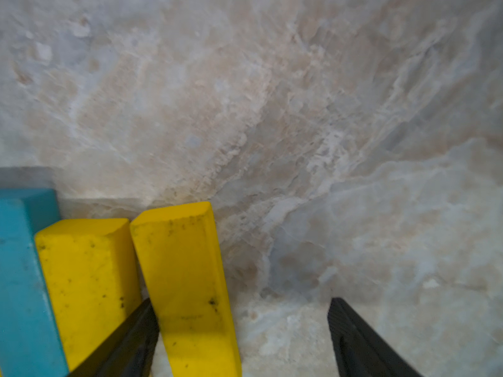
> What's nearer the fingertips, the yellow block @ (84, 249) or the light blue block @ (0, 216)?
yellow block
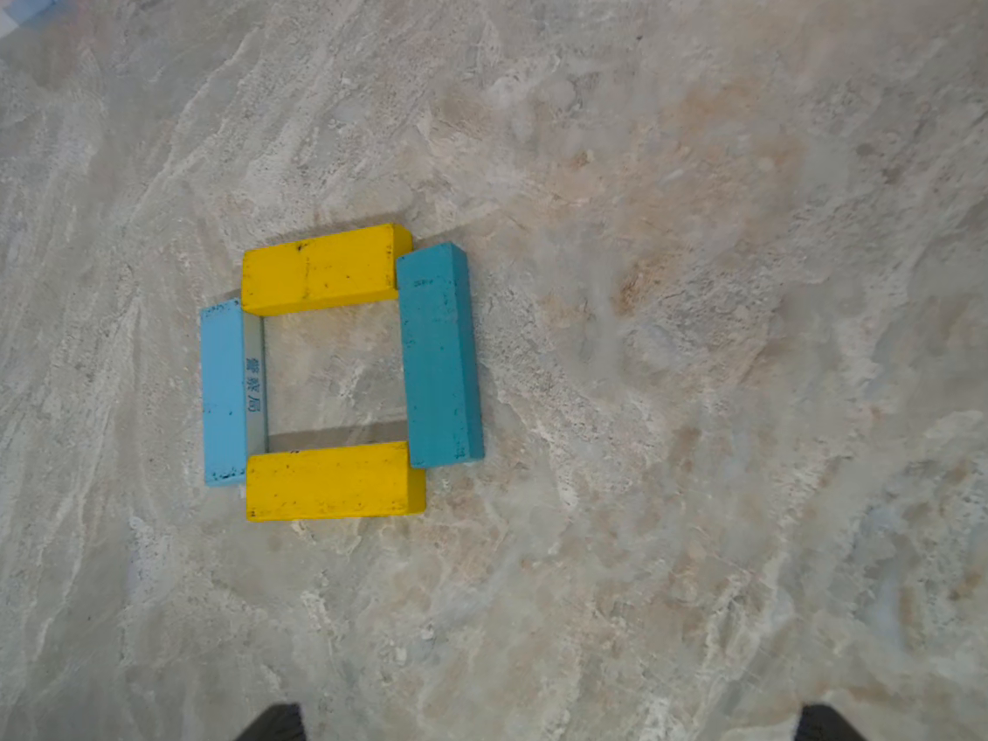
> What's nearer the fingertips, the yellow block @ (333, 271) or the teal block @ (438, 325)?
teal block
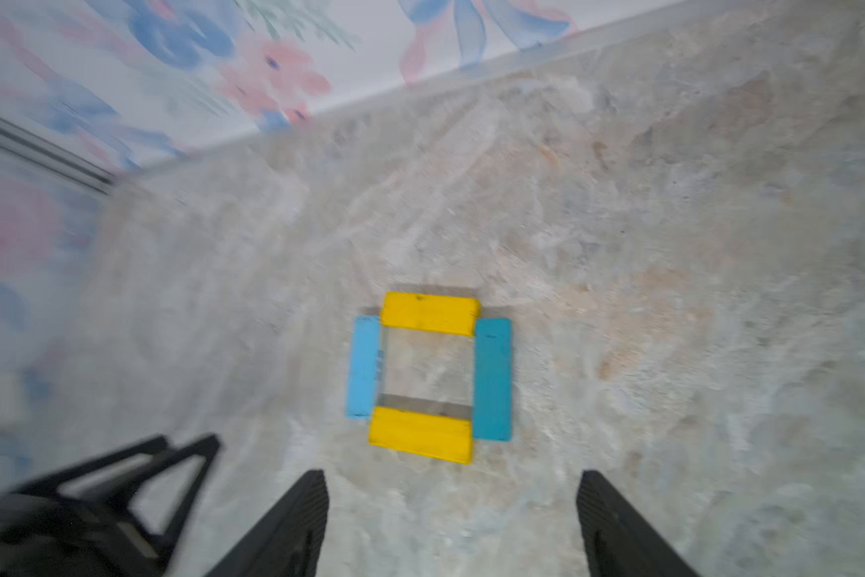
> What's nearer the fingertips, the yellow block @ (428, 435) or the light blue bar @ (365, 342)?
yellow block
